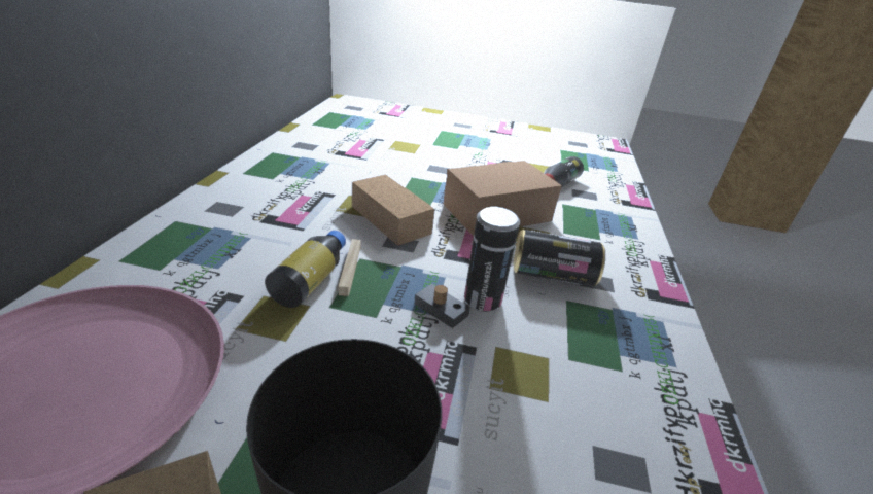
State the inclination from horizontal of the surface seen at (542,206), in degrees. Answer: 90
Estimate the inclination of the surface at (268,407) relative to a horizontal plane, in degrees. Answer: 89
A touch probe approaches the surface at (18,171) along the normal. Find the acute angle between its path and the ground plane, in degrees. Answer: 0
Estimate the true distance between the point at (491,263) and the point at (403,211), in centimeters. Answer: 21.0
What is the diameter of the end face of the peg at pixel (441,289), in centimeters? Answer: 1.7
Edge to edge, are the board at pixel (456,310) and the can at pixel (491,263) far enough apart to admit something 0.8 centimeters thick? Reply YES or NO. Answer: YES
